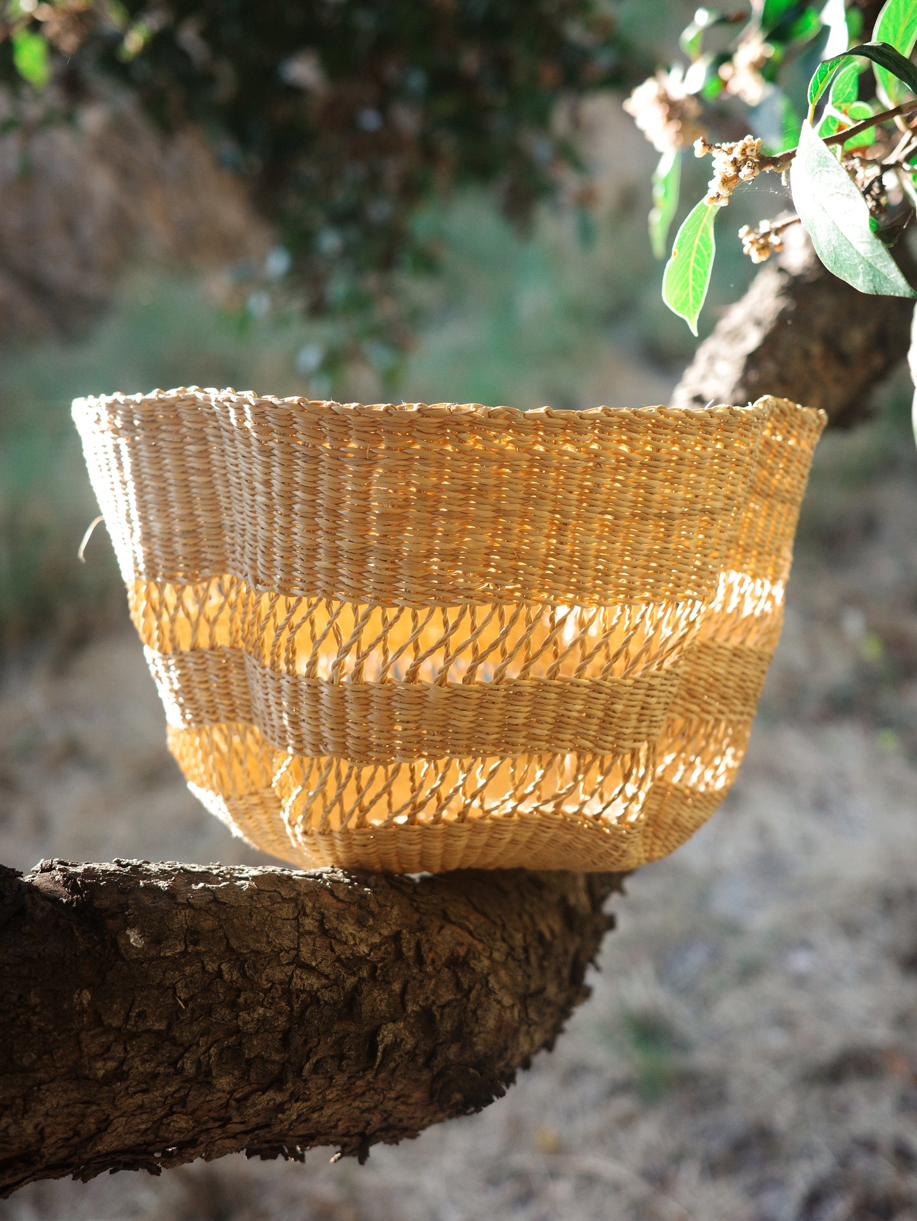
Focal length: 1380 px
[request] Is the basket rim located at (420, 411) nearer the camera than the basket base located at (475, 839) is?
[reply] Yes.
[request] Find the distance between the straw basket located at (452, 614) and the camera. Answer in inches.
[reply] Around 19.6 in.
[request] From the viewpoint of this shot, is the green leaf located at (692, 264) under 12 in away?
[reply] No.
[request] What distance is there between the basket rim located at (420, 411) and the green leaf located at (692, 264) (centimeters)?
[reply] Around 12.3 cm.
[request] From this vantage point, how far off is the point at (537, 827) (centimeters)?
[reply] Around 54.2 cm.
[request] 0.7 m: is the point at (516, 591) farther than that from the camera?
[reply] No.
